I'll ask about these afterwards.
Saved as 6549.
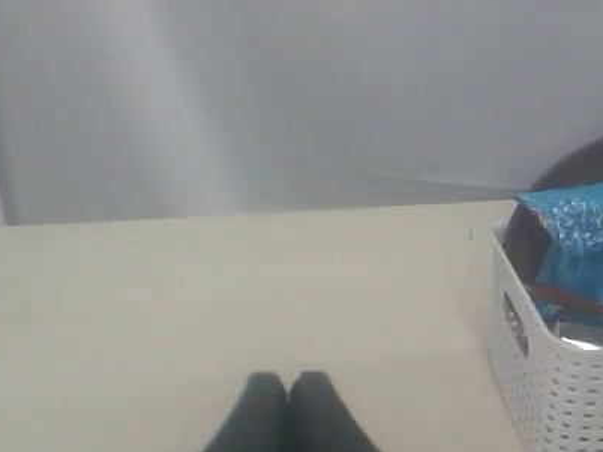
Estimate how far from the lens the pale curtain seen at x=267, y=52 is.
792mm
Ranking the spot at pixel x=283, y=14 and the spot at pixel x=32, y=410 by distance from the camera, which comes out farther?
the spot at pixel x=283, y=14
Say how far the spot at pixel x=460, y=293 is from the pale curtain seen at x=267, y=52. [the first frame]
371mm
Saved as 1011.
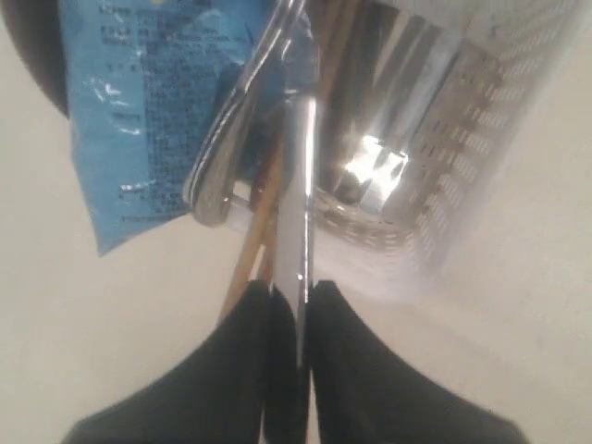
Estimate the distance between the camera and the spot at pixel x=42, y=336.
325mm
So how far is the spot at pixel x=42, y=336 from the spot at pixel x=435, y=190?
285mm
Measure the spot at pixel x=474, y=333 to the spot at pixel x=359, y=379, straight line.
198mm
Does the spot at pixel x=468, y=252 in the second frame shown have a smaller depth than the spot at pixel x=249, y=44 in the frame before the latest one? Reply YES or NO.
YES
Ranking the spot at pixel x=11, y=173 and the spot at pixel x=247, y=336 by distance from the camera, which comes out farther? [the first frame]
the spot at pixel x=11, y=173
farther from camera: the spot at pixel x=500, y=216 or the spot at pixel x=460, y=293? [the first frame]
the spot at pixel x=500, y=216
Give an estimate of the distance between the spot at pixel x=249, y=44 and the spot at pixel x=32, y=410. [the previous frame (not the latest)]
476mm
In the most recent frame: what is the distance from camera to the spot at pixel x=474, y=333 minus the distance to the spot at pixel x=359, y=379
174mm
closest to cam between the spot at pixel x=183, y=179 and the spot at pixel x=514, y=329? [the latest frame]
the spot at pixel x=183, y=179
